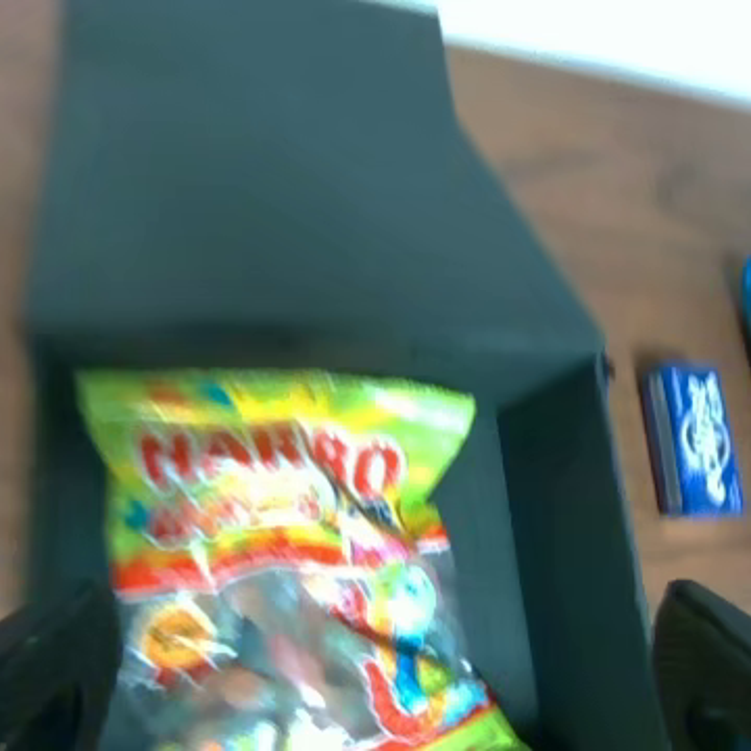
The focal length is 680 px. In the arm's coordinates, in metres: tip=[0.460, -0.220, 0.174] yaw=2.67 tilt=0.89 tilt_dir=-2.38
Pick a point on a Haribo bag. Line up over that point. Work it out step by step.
Haribo bag: pixel (280, 545)
Spot straight below the gripper: (199, 627)
Gap right in the image ≈ 0.025 m
Gap up in the image ≈ 0.028 m
Image right, in the arm's axes = (cos(yaw), sin(yaw)) = (cos(2.67), sin(2.67)) = (-0.891, 0.454)
Image up, in the arm's axes = (-sin(yaw), cos(yaw)) = (-0.454, -0.891)
Move = gap right × image right + gap up × image up = 0.025 × (-0.891, 0.454) + 0.028 × (-0.454, -0.891) = (-0.035, -0.014) m
Goal = tip + move = (0.460, -0.220) + (-0.035, -0.014) = (0.425, -0.234) m
Distance to move = √((-0.035)² + (-0.014)²) = 0.038 m
Already lined up (within 0.02 m)? 0.038 ≥ 0.02, so no
